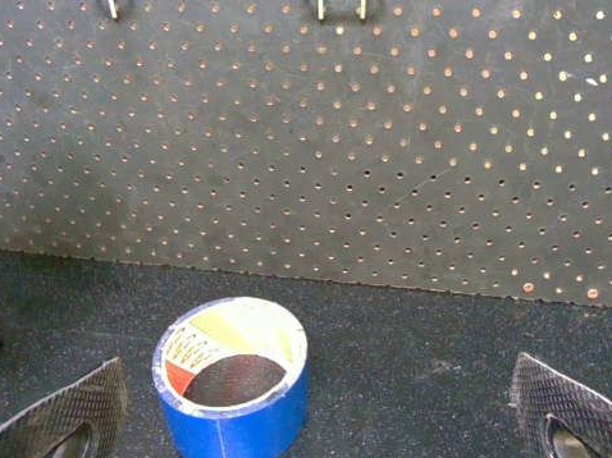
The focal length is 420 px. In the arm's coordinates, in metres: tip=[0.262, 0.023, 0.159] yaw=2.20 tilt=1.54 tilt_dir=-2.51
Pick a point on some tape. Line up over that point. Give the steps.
Tape: at (232, 376)
Spot straight below the gripper: below the picture
Error right in the picture ≈ -0.059 m
Error up in the picture ≈ 0.127 m
Picture right, in the arm's axes = (cos(yaw), sin(yaw)) = (cos(2.20), sin(2.20)) = (-0.589, 0.808)
Picture up, in the arm's axes = (-sin(yaw), cos(yaw)) = (-0.808, -0.589)
Move = error right × picture right + error up × picture up = -0.059 × (-0.589, 0.808) + 0.127 × (-0.808, -0.589) = (-0.068, -0.122) m
New position = tip + move = (0.262, 0.023) + (-0.068, -0.122) = (0.194, -0.099) m
Length of the move = √((-0.068)² + (-0.122)²) = 0.140 m
Lined up before the move (within 0.02 m)? 0.140 ≥ 0.02, so no
